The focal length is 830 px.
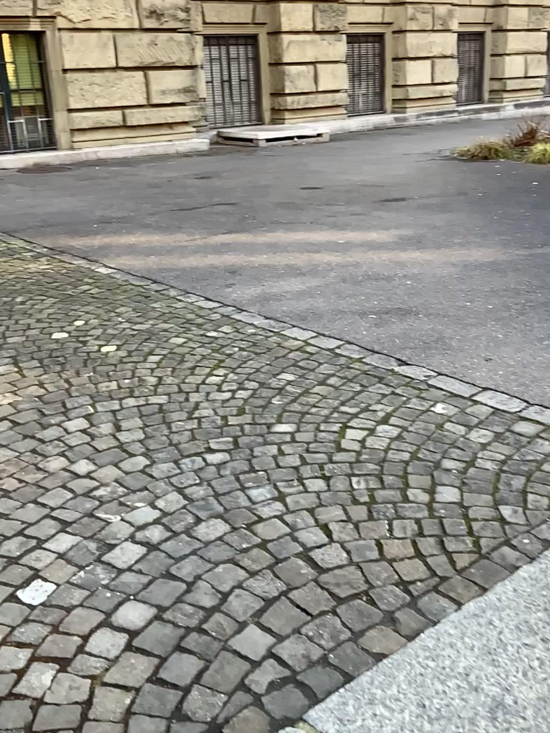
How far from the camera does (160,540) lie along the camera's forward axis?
94.2 inches

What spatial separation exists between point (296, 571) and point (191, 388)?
4.45ft

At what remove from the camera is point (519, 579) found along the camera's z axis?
83.8 inches

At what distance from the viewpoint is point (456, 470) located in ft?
8.83

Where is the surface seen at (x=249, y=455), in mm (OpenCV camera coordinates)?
(-87, 305, 2872)

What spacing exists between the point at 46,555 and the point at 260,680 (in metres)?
0.79

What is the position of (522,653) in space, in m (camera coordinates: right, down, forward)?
(0.56, 0.65, 1.87)

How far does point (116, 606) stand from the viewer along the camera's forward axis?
2106 millimetres

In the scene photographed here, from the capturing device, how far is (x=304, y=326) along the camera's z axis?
4127mm

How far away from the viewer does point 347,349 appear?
3.79 m

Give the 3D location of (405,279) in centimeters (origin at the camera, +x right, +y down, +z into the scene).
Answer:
(78, -52, 491)

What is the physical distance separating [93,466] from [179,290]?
82.8 inches

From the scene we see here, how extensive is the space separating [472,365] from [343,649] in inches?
73.5

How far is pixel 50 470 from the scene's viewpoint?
2.82m

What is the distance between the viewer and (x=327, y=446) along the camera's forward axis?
2.90 m

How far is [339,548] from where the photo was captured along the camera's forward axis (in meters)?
2.32
